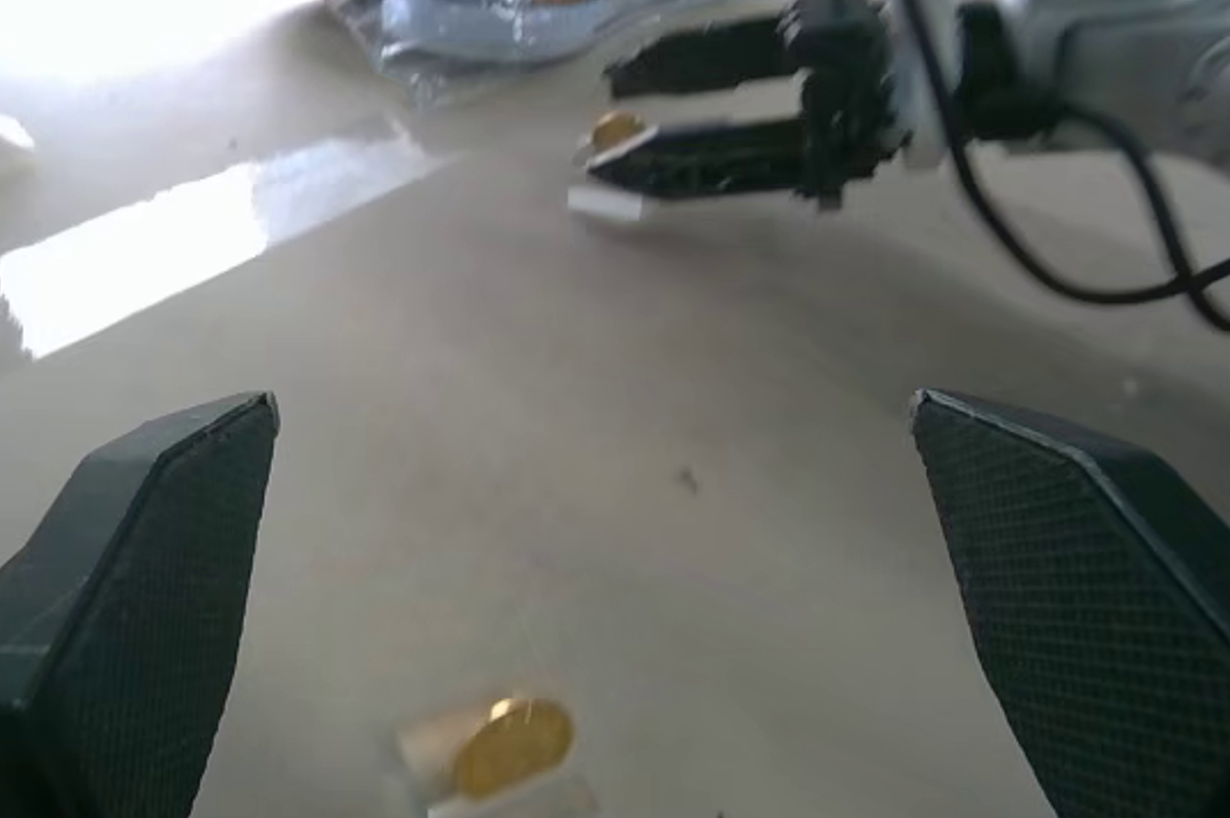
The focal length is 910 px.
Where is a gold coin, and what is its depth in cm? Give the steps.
Position in the image: (525, 736)
Edge pixels: (454, 768), (569, 715)
Size in the image = sqrt((569 - 454)**2 + (768 - 715)**2) = 127 px
Real size ~ 2.6 cm
Distance = focal length * real size / size in the image = 910 * 2.6 / 127 = 18.6 cm
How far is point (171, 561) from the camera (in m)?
0.071
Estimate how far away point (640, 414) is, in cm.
28.3
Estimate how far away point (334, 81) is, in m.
0.470
